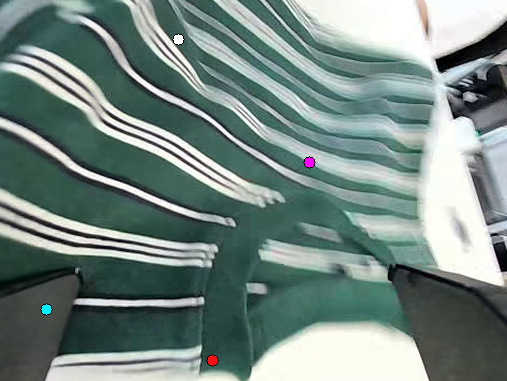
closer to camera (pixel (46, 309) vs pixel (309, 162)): pixel (46, 309)
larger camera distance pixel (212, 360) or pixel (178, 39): pixel (178, 39)
